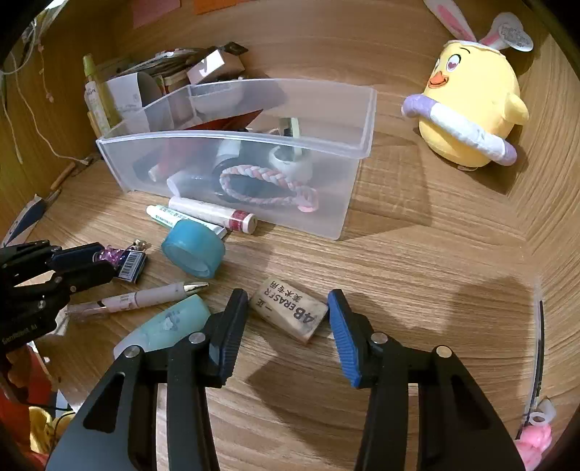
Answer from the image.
1. For someone facing the camera, would it be right to tell them the packet located at <125, 259> is on their left compared to the tan eraser located at <290, 312>?
No.
2. Would the tan eraser located at <290, 312> have to shift left in the image to move horizontally toward the packet located at <125, 259>?
Yes.
